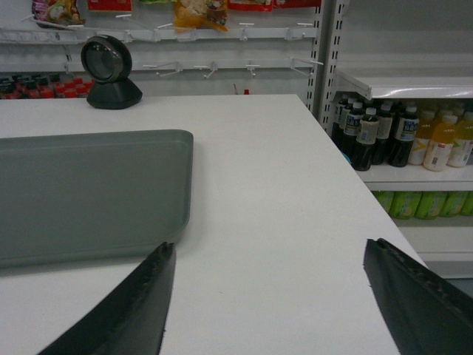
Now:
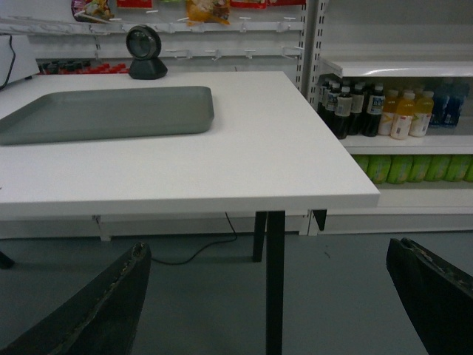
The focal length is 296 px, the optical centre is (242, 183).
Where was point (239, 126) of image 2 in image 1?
[238, 223]
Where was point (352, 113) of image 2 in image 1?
[377, 139]
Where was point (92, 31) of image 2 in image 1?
[59, 39]
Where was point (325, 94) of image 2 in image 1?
[343, 114]
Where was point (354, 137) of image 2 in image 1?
[379, 168]
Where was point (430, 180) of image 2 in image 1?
[467, 214]
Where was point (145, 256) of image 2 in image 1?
on the gripper
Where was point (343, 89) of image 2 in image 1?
[368, 111]
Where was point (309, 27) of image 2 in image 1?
[323, 34]
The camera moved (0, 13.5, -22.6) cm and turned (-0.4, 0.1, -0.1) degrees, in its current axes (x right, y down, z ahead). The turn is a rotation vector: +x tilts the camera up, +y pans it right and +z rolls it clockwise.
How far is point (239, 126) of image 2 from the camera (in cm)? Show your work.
In image 1: (238, 223)
Lens distortion: small
With the camera's turn undone = (238, 223) rotated by (0.4, -0.1, 0.1) degrees = (237, 221)
Parallax in y = 221 − 126 = 95 px
Pixels from centre = 221 − 183 = 38 px
Depth = (focal length × move down − pixels from centre × move ahead) ÷ parallax = (296 × 13.5 − 38 × (-22.6)) ÷ 95 = (3996 − (-858.8)) ÷ 95 = 4854.8 ÷ 95 = 51.1 cm
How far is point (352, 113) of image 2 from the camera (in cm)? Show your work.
In image 1: (377, 139)
Lens distortion: small
With the camera's turn undone = (377, 139) rotated by (0.4, -0.1, 0.1) degrees = (377, 137)
Parallax in x = 377 − 352 = 25 px
Pixels from centre = 377 − 242 = 135 px
Depth = (focal length × move right − pixels from centre × move ahead) ÷ parallax = (296 × 0 − 135 × (-22.6)) ÷ 25 = (0 − (-3051)) ÷ 25 = 3051 ÷ 25 = 122.0 cm
